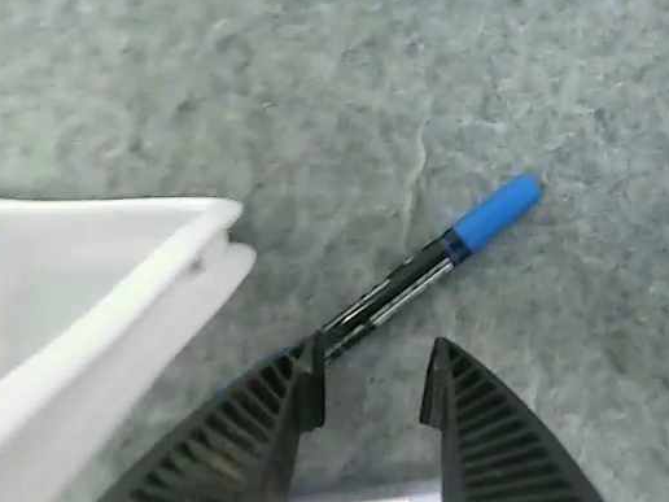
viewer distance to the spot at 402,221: 7.3 in
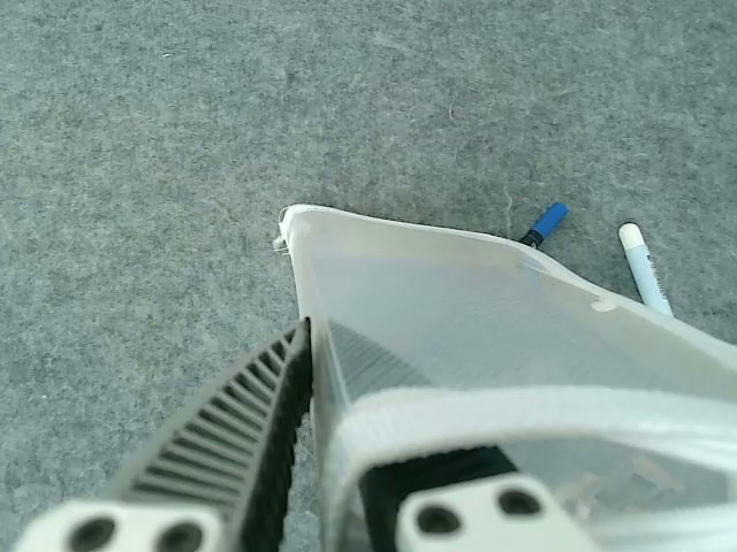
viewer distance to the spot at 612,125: 12.2 in
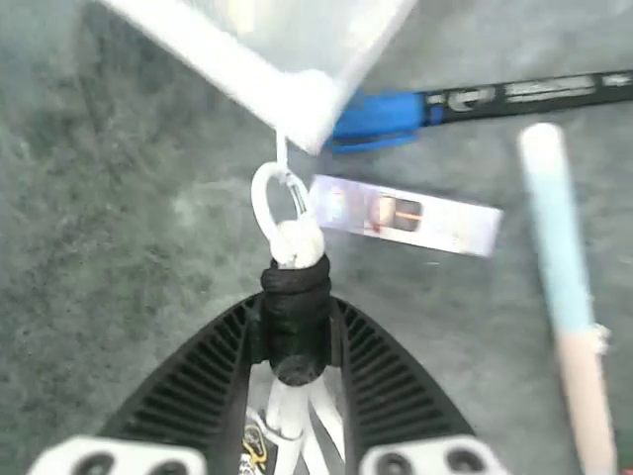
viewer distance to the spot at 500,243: 6.1 in
